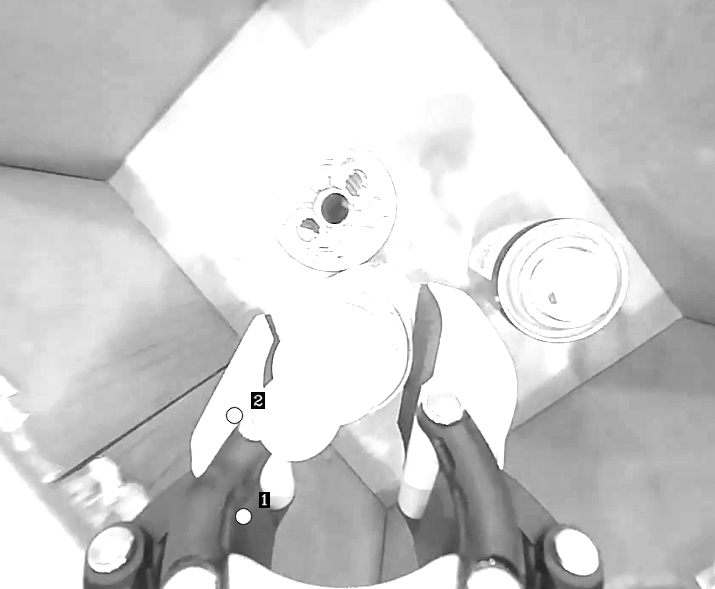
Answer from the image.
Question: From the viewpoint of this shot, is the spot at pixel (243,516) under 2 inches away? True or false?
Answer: False.

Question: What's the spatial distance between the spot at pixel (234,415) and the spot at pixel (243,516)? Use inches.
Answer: Around 0.9 inches.

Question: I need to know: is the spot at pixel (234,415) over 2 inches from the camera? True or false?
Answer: True.

